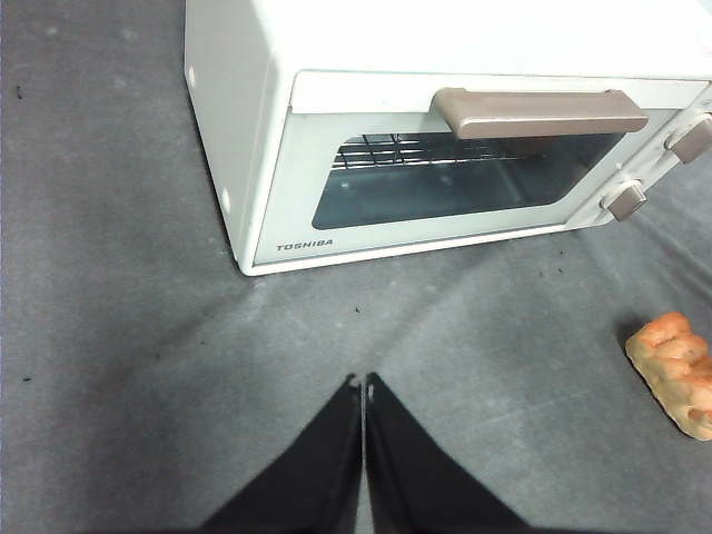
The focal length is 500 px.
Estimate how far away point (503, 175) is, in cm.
49.2
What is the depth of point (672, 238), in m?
0.567
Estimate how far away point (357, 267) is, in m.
0.416
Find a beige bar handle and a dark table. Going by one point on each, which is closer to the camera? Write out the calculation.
Beige bar handle: at (540, 112), depth ≈ 26.7 cm
Dark table: at (134, 367), depth ≈ 32.1 cm
Compare the depths: 26.7 < 32.1
Answer: beige bar handle
